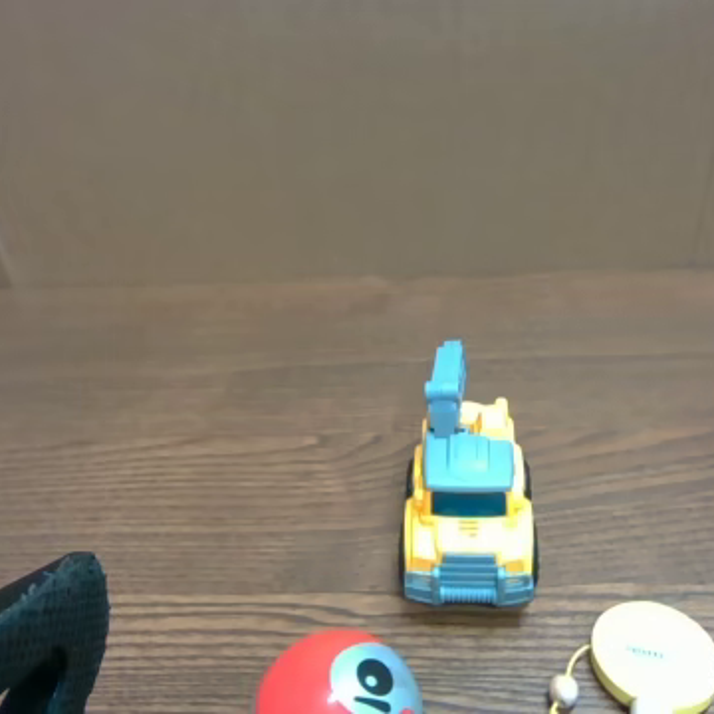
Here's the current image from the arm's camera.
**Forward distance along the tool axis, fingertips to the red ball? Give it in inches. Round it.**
roughly 3 inches

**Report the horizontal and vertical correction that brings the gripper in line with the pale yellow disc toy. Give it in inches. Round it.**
4 inches right, 6 inches down

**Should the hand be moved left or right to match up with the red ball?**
left

